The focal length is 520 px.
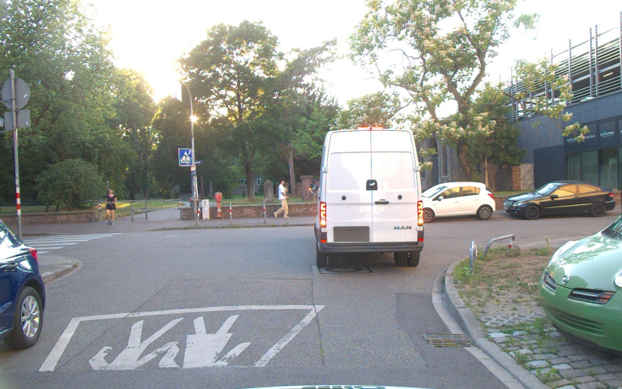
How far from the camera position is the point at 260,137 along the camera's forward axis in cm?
4001

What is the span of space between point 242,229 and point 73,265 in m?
10.1

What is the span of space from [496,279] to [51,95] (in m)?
24.8

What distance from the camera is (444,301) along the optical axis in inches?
298

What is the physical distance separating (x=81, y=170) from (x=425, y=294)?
23585mm

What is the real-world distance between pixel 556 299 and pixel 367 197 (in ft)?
15.3

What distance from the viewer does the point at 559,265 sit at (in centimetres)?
526

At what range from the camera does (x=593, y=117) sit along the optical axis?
30.8 meters

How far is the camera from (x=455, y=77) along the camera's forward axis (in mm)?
27348

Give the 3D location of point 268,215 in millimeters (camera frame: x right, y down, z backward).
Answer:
(-2369, 1151, -25803)

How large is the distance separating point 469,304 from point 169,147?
62.6 metres

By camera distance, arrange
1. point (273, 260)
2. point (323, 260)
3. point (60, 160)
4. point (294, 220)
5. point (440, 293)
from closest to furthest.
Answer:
point (440, 293)
point (323, 260)
point (273, 260)
point (294, 220)
point (60, 160)

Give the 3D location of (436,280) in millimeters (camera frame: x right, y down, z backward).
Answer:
(2058, 1446, -8932)

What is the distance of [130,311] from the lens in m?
6.93

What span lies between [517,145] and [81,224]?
26710 mm

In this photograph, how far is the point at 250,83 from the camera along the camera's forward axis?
41146 mm

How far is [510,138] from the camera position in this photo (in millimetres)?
34271

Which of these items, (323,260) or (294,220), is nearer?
(323,260)

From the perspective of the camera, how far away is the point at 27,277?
533 centimetres

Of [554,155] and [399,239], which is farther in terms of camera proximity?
[554,155]

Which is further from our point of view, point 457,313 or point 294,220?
point 294,220

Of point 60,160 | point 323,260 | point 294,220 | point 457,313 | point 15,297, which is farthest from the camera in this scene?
point 60,160

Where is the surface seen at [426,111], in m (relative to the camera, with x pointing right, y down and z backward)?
(5.00, -3.46, -23.63)
